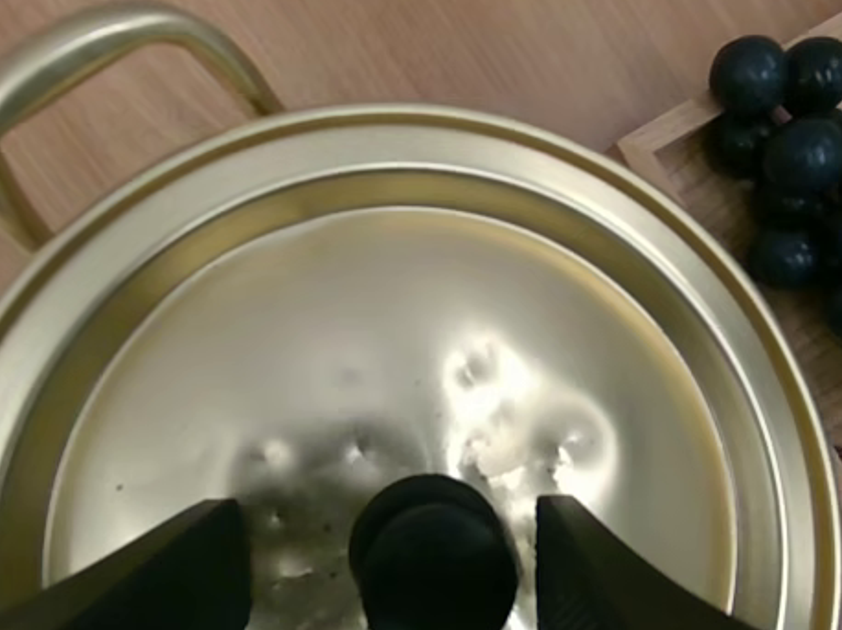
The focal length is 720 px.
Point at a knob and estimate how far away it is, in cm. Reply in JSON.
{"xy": [432, 568], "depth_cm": 10.6}
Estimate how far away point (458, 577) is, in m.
0.11
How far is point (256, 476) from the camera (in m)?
0.13
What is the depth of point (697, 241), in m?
0.15
